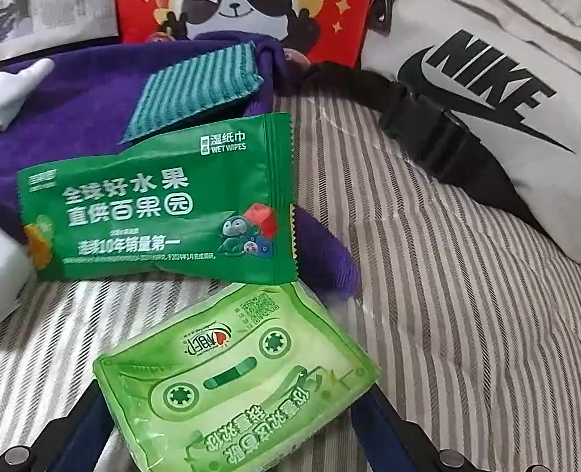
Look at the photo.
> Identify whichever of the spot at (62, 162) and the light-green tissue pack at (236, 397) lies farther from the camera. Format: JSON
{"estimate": "spot at (62, 162)"}
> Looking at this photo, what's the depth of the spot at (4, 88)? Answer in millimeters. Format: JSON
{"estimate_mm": 200}
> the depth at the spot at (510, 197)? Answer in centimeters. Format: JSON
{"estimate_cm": 21.9}
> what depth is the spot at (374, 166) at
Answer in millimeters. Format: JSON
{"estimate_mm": 227}
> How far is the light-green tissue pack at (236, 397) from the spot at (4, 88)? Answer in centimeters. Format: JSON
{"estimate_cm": 30.0}
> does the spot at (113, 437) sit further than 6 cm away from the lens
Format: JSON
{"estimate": true}
